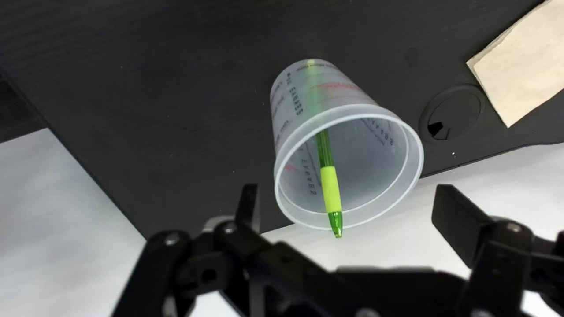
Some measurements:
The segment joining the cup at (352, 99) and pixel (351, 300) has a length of 0.14 meters.
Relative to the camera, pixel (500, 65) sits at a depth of 0.29 meters.
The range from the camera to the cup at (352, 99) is 0.19 meters.
